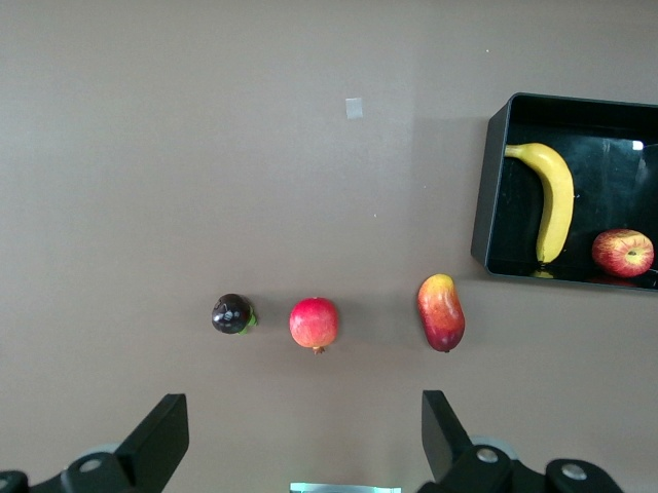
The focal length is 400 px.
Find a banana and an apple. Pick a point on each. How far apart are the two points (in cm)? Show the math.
Banana: pixel (540, 158), depth: about 57.6 cm
Apple: pixel (622, 252), depth: about 56.5 cm
Gap in the image plane: about 17.7 cm
Depth gap = 57.6 - 56.5 = 1.1 cm
Straight-line distance = sqrt(gap in the image plane^2 + depth gap^2) = sqrt(17.7^2 + 1.1^2) = 17.7 cm
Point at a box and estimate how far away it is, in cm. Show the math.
Location: (607, 139)
Opposite edges: (563, 280), (580, 98)
Apparent size = sqrt((580 - 563)^2 + (280 - 98)^2) = 183 px
Actual size: about 25.3 cm
Depth = focal length * actual size / apparent size = 400 * 25.3 / 183 = 55.3 cm
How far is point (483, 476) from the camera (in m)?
0.096
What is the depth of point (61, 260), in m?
0.660
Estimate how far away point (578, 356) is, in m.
0.652
